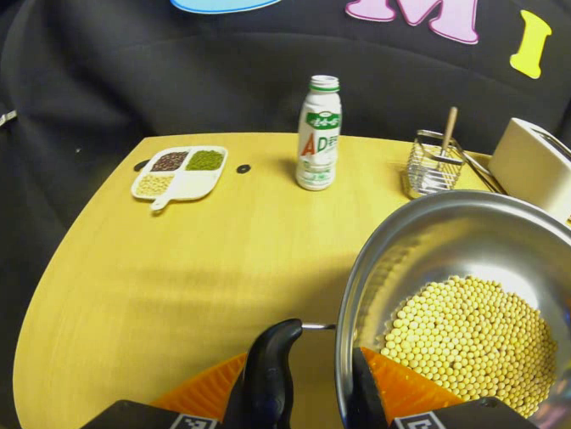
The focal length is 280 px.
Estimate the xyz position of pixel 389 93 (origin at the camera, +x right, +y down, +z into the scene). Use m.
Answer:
(0.255, -0.356, 0.594)

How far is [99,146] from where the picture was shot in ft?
2.025

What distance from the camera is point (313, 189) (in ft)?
1.450

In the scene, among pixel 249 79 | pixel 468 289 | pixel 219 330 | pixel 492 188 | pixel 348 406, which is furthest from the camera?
pixel 249 79

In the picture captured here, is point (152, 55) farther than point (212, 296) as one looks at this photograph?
Yes

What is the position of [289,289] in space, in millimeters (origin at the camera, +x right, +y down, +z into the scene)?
(4, 98, 305)

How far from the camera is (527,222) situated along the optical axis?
0.168 m

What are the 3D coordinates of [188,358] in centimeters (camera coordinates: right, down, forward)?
(-10.5, 16.8, 23.6)

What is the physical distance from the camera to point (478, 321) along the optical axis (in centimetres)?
16.9

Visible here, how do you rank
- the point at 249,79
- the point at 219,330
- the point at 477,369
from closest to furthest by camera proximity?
the point at 477,369 → the point at 219,330 → the point at 249,79

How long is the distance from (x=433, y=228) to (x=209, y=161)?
0.417 metres

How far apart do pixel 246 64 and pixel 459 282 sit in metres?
0.634

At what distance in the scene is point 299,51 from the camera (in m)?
0.529

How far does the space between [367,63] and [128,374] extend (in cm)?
78.8

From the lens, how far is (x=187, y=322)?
27.0 cm

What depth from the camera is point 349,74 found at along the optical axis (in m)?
0.569

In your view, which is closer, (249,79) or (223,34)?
(223,34)

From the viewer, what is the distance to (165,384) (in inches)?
8.24

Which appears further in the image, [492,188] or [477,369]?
[492,188]

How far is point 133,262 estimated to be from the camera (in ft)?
1.086

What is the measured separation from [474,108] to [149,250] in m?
0.827

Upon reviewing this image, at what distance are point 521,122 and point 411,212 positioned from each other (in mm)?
500

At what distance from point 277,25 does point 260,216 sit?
1.629 ft
